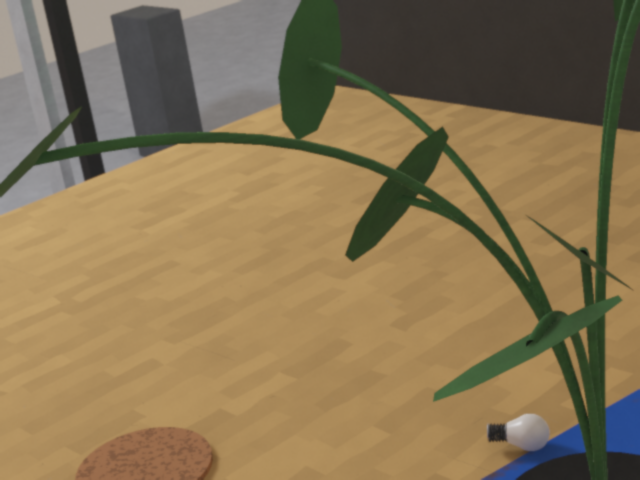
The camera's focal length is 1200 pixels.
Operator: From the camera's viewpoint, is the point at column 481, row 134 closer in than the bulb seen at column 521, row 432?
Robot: No
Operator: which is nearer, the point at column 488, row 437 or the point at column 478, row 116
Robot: Going with the point at column 488, row 437.
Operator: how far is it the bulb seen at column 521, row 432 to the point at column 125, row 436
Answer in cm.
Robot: It's about 27 centimetres.
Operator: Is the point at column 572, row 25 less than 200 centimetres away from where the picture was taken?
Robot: Yes
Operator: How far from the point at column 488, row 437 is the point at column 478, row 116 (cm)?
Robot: Straight line: 66 centimetres.
